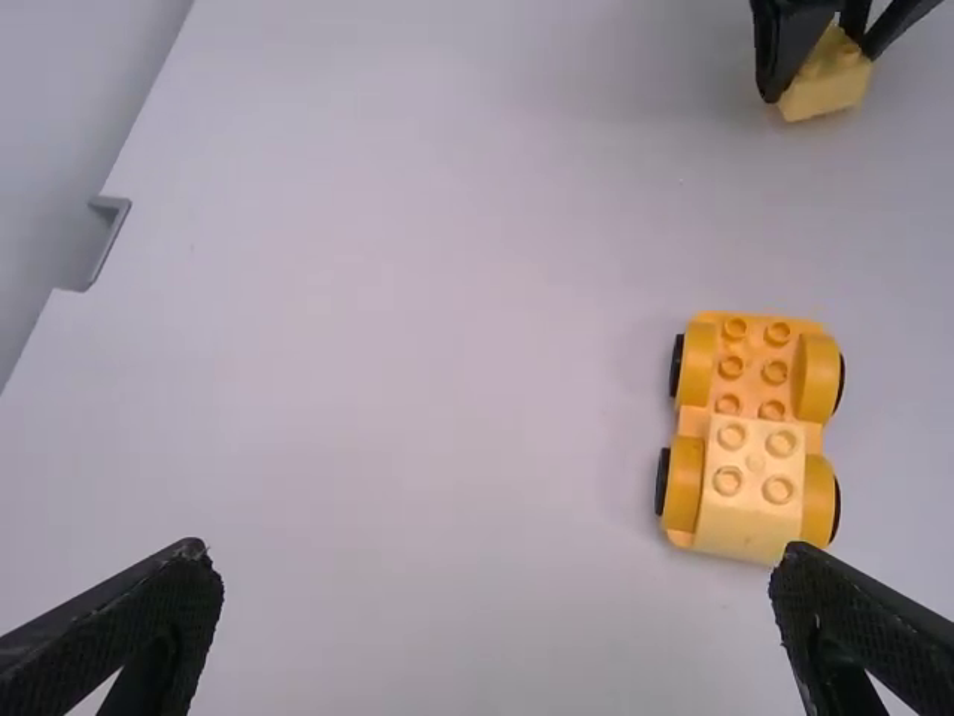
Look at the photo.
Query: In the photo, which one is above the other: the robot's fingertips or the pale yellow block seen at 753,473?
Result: The pale yellow block seen at 753,473
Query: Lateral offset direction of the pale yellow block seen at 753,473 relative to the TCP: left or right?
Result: Right
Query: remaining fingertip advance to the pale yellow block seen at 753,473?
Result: About 0.091 meters
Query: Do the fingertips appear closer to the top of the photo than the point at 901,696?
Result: Yes
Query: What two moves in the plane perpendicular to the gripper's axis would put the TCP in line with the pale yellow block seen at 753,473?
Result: Right: 0.089 meters and down: 0.048 meters
